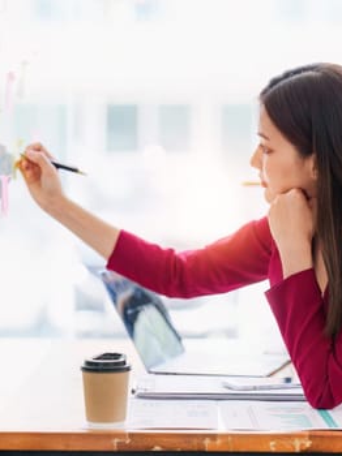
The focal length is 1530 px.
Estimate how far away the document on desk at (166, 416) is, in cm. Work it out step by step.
Opposite edges: (127, 413), (218, 415)
True size: about 16.8 cm
Size in the image = sqrt((218 - 127)^2 + (415 - 413)^2) = 91 px
Distance from the camera = focal length * true size / size in the image = 1530 * 16.8 / 91 = 282.5 cm
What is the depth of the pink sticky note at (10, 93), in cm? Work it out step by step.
Opposite edges: (11, 71), (7, 111)
True size: about 8.6 cm
Size in the image = sqrt((11 - 7)^2 + (111 - 71)^2) = 40 px
Distance from the camera = focal length * true size / size in the image = 1530 * 8.6 / 40 = 328.9 cm
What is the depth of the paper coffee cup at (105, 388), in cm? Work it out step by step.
Opposite edges: (106, 352), (105, 424)
True size: about 13.0 cm
Size in the image = sqrt((106 - 105)^2 + (424 - 352)^2) = 72 px
Distance from the camera = focal length * true size / size in the image = 1530 * 13.0 / 72 = 276.2 cm
